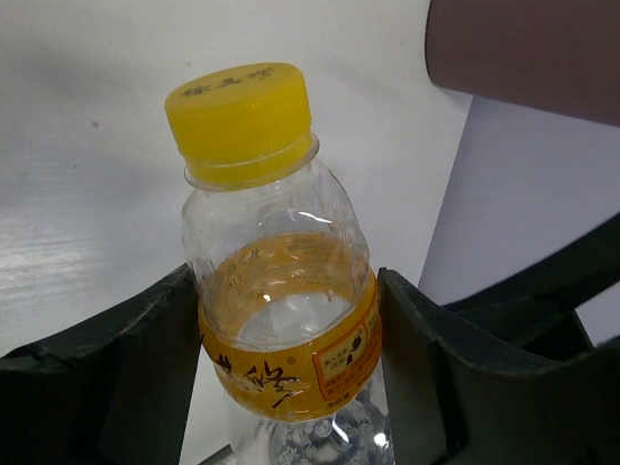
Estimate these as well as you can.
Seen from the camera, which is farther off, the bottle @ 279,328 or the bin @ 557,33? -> the bin
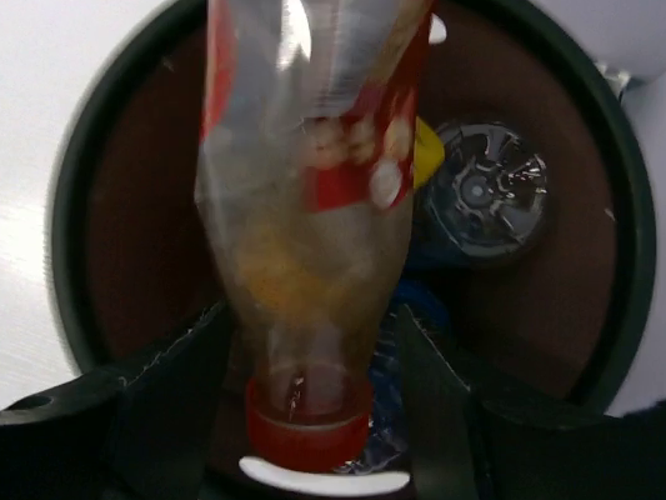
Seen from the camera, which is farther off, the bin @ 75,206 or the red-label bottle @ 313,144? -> the bin
